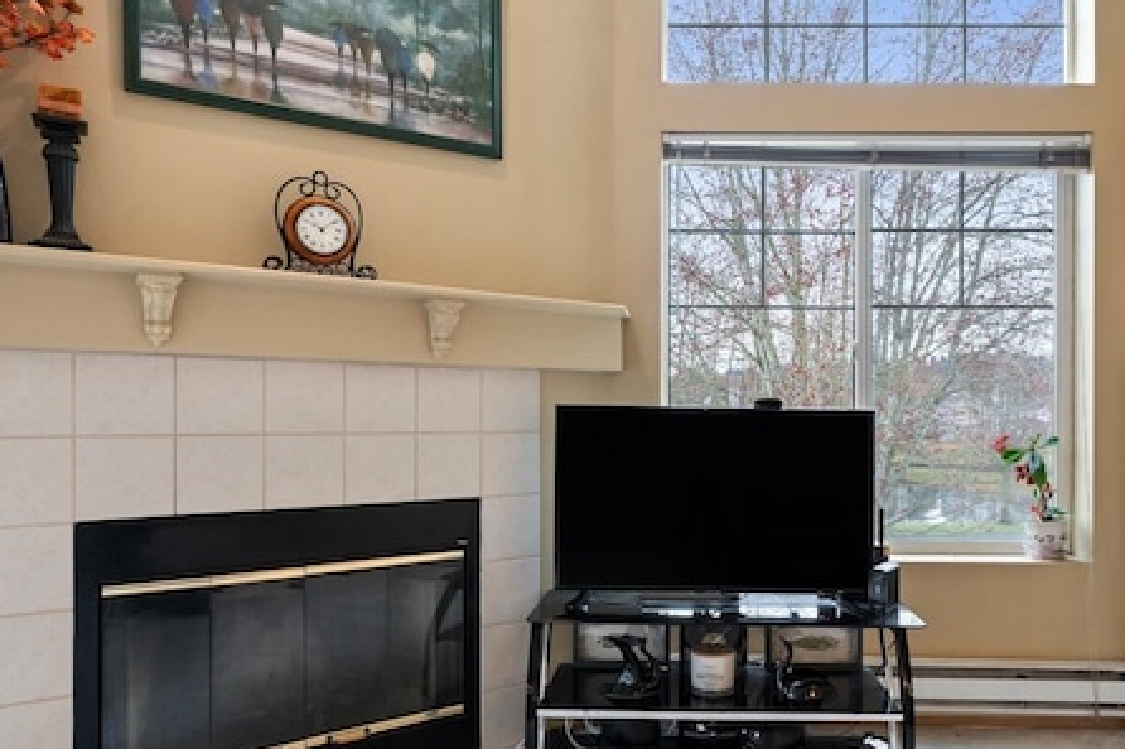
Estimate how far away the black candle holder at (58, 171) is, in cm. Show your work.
Edges: (62, 114), (61, 248)
Real size ≈ 32.1 cm
Apparent size = √((62 - 61)² + (248 - 114)²) = 134 px
Focal length ≈ 820 px
Distance from the camera = focal length · real size / apparent size = 820 · 32.1 / 134 = 196.4 cm
